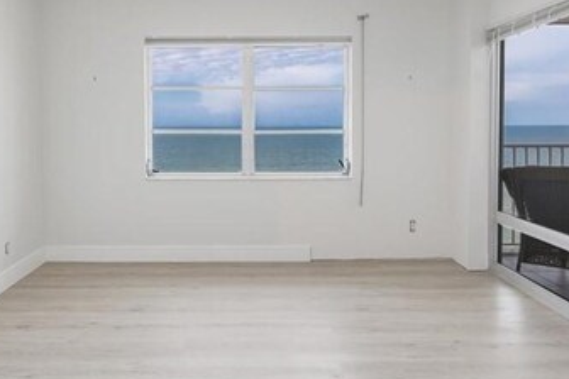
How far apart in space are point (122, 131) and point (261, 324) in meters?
2.32

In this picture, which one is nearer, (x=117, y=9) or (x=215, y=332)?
(x=215, y=332)

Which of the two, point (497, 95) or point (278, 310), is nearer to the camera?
point (278, 310)

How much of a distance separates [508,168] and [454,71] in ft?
3.26

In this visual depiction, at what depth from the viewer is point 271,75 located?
4951 mm

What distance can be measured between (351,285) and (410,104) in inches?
69.7

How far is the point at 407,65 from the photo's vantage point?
4.96 m

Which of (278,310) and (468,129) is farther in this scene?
(468,129)

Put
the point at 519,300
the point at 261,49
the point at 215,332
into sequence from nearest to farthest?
the point at 215,332 → the point at 519,300 → the point at 261,49

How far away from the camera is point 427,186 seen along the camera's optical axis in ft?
16.7

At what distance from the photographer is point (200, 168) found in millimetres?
5014

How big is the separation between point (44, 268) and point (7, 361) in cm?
194

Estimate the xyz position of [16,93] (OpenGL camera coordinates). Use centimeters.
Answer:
(-216, 77, -418)

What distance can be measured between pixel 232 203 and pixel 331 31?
71.1 inches

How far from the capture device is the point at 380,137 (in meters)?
5.00

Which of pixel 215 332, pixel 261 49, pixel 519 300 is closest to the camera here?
pixel 215 332

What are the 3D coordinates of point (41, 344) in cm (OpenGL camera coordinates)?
(-139, -87, -310)

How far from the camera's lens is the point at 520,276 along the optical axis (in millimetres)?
4341

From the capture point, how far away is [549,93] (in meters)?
3.90

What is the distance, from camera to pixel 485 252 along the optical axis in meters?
4.81

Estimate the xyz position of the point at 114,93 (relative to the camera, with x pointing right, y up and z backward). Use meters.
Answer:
(-1.55, 0.87, -4.78)

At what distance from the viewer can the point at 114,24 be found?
4.70 m

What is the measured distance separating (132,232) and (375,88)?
2567mm
